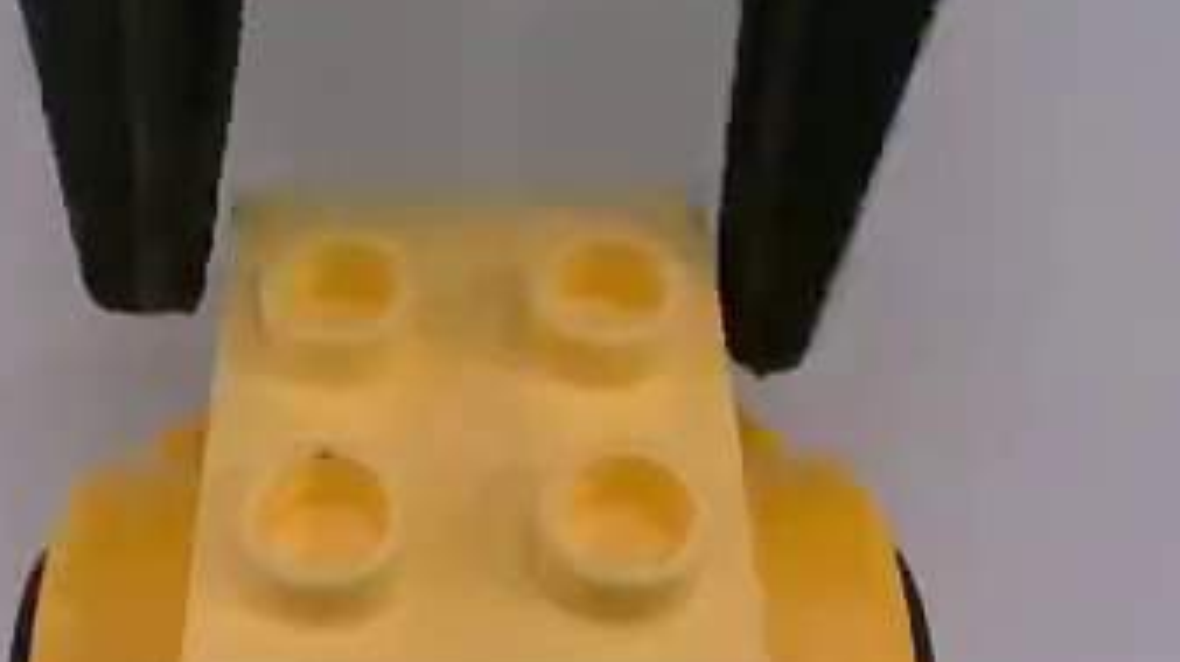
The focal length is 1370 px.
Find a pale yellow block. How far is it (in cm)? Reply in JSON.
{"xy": [467, 418], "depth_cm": 8.4}
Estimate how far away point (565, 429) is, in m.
0.084
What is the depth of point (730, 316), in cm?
9.2
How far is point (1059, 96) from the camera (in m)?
0.157
